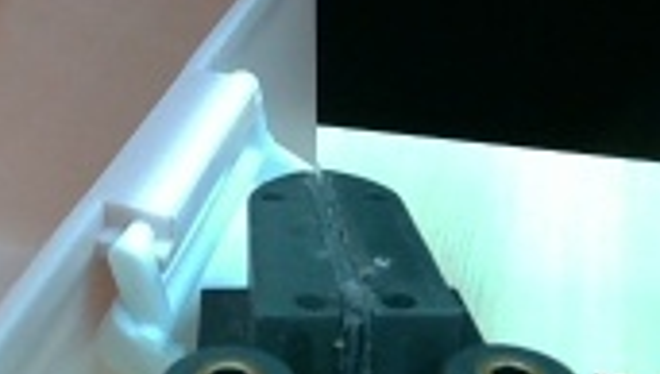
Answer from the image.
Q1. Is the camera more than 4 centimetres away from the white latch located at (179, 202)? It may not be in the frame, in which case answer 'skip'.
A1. Yes.

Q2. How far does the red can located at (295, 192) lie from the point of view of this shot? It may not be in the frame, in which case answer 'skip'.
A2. skip

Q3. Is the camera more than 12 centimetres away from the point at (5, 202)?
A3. Yes.

